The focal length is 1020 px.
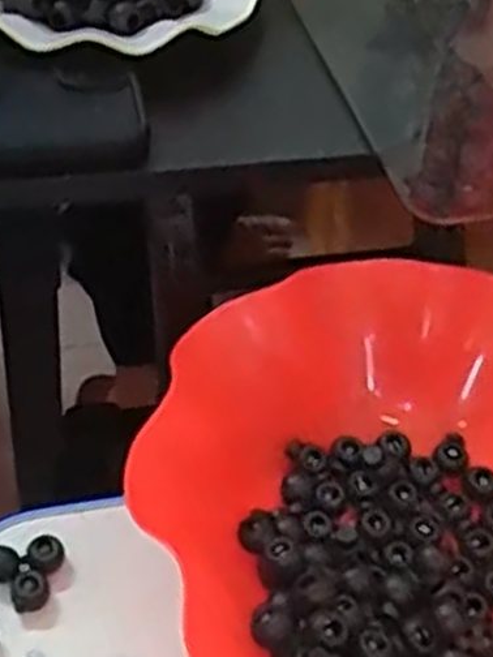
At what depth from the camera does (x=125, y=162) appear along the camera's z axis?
1.447 ft

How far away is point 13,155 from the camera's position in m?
0.426

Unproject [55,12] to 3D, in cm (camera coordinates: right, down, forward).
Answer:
(-9.3, -15.4, 48.3)

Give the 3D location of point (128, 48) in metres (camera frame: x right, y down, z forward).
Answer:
(-0.055, -0.131, 0.469)

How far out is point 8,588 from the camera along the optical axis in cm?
41.3

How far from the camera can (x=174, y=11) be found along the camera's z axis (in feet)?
1.611

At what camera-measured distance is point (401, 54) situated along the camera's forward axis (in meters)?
0.516

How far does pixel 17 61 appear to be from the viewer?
45.4 centimetres

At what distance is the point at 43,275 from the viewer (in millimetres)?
497

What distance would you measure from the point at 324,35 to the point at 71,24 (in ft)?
0.410

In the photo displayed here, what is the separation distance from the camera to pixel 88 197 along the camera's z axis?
1.486ft

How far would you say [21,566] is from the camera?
41.1 centimetres

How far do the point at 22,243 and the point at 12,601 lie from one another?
0.165m

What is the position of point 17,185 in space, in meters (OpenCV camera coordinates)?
(-0.100, -0.063, 0.436)
